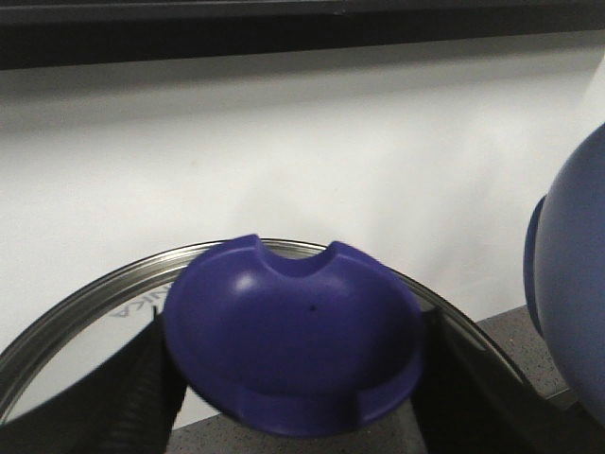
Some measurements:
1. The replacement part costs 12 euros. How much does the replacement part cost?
12 euros
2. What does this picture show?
A close view of a dark blue rounded object in front of what looks like a glass lid with a metal rim, with another blue rounded shape at the right edge and a white surface behind.
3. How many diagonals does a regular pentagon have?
Five
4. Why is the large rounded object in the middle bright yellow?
It isn't yellow; it is dark blue.
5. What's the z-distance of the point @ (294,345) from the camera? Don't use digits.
eleven centimetres
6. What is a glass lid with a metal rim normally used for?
Covering a pot or pan
